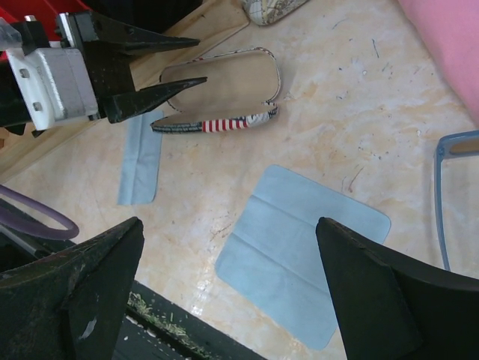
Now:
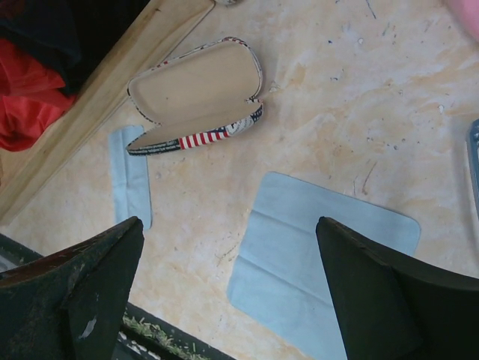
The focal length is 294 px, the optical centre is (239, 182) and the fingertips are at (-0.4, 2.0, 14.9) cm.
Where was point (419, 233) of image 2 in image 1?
[389, 227]
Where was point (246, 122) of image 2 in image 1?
[263, 116]
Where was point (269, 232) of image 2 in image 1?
[263, 215]
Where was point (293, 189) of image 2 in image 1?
[291, 181]
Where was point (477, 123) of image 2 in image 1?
[443, 141]
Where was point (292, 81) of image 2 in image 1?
[304, 94]
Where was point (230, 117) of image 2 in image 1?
[250, 111]
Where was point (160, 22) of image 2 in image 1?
[202, 26]
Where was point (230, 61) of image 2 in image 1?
[256, 68]
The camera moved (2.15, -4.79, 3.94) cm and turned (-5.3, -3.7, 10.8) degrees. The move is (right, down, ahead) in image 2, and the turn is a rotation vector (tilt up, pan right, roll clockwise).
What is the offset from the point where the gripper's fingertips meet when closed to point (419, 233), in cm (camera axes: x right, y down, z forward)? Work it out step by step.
Match in image 1: (389, 227)
Lens distortion: small
Without the rotation = (389, 227) rotated by (5.3, 3.7, -10.8) degrees = (416, 169)
Shift in y = 169 − 233 = -64 px
Pixels from centre = 169 − 182 = -13 px
Depth = (focal length × move down − pixels from centre × move ahead) / shift = (294 × (-4.79) − (-13) × 3.94) / (-64) = (-1408.26 − (-51.22)) / (-64) = -1357.04 / (-64) = 21.2 cm
Right of the camera ≈ 13.2 cm
Down from the camera ≈ 3.7 cm
Offset = (right, down, depth) − fingertips = (13.2, 3.7, 21.2) − (-0.4, 2.0, 14.9) = (13.6, 1.7, 6.3) cm
Would the fingertips close on that exact spot? no
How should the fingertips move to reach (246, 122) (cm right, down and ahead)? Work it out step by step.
Match in image 1: (263, 116)
Lens distortion: small
Without the rotation = (263, 116) rotated by (5.3, 3.7, -10.8) degrees = (267, 81)
Shift in y = 81 − 122 = -41 px
Pixels from centre = 81 − 182 = -101 px
Depth = (focal length × move down − pixels from centre × move ahead) / shift = (294 × (-4.79) − (-101) × 3.94) / (-41) = (-1408.26 − (-397.94)) / (-41) = -1010.32 / (-41) = 24.6 cm
Right of the camera = (x − centre x) × depth / focal length = (246 − 239) × 24.6 / 294 = 0.6 cm
Down from the camera = (y − centre y) × depth / focal length = (122 − 182) × 24.6 / 294 = -5.0 cm
Offset = (right, down, depth) − fingertips = (0.6, -5.0, 24.6) − (-0.4, 2.0, 14.9) = (1.0, -7.0, 9.7) cm
Would the fingertips close on that exact spot? no
